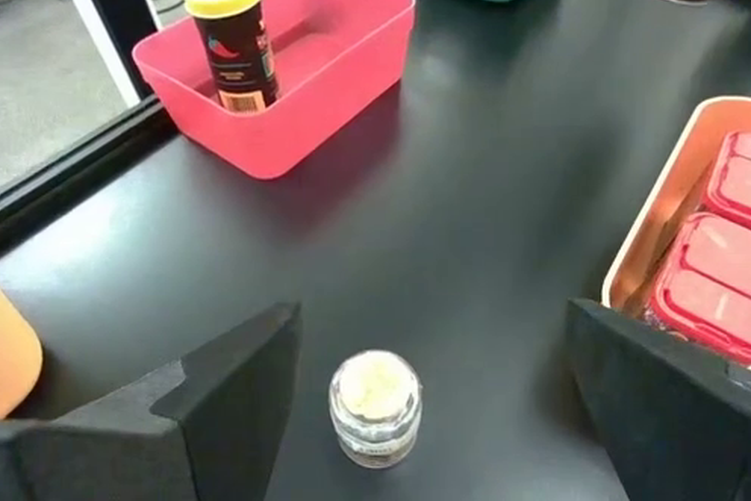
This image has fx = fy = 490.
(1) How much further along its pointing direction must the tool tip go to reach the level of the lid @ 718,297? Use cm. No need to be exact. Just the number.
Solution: 8
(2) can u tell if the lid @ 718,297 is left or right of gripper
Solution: right
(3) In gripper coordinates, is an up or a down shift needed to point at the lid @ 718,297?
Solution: down
